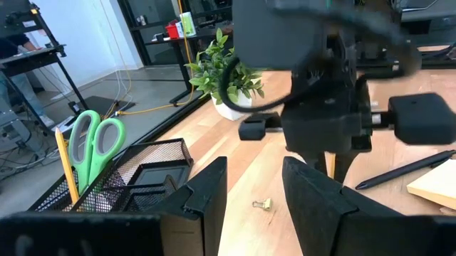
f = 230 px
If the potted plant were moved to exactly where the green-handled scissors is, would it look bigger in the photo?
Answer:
yes
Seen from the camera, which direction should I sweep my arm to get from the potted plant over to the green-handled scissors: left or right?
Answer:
left
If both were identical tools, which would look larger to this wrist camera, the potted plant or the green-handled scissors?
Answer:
the green-handled scissors
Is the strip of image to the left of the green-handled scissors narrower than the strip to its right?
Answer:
yes
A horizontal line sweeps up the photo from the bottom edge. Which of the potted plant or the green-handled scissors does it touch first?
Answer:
the green-handled scissors
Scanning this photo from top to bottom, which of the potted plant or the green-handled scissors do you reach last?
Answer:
the green-handled scissors
